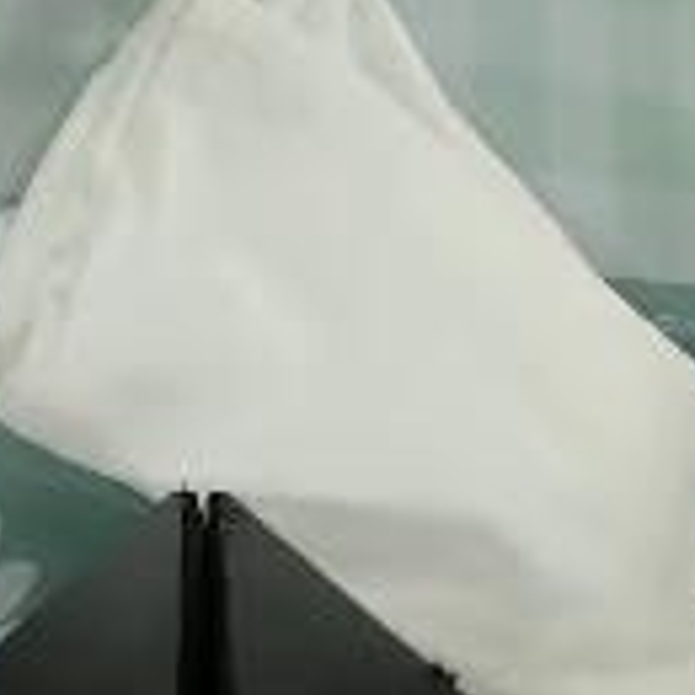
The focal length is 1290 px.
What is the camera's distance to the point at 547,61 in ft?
1.675

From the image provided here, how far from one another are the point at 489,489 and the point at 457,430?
0.025m

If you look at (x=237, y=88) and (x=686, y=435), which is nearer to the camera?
(x=237, y=88)

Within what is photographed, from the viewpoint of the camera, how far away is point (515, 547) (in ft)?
1.572

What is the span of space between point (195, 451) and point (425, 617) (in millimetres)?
116

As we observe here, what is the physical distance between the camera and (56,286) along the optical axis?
375mm

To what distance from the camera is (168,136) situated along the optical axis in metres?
0.403

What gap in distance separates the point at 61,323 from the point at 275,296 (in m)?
0.078

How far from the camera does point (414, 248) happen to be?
0.462 metres

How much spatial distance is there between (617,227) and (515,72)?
7.9cm

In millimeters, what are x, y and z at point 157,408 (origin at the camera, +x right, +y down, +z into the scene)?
(-58, 19, 394)

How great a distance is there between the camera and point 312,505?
0.428 m

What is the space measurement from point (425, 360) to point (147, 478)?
118mm

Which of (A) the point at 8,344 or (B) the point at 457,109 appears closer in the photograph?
(A) the point at 8,344

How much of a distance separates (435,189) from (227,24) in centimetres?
10.1

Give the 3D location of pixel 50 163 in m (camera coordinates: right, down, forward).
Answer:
(-0.088, -0.055, 0.378)

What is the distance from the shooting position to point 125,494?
38.6 centimetres

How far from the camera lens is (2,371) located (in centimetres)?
36.3

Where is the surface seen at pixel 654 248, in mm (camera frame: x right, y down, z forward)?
(126, -41, 544)

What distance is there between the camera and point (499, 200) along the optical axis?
490 mm

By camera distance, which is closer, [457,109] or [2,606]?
[2,606]
